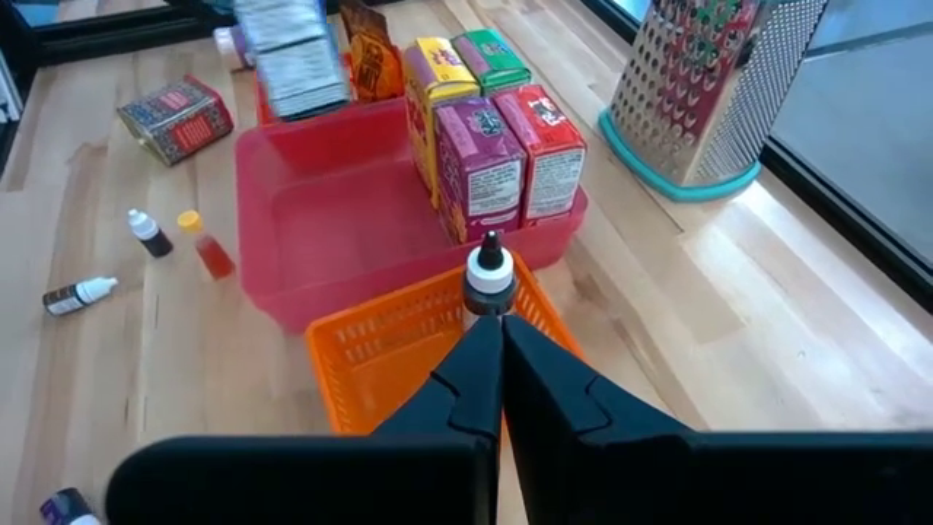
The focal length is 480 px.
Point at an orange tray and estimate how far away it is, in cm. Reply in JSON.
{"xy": [381, 343], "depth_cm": 34.1}
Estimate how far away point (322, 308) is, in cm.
33.9
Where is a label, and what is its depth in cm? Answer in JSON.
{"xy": [493, 181], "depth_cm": 30.5}
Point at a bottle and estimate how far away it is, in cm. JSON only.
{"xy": [219, 263], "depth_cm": 39.0}
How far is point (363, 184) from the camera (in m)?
0.463
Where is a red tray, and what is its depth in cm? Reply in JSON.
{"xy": [344, 239], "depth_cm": 42.1}
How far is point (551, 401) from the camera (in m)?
0.067
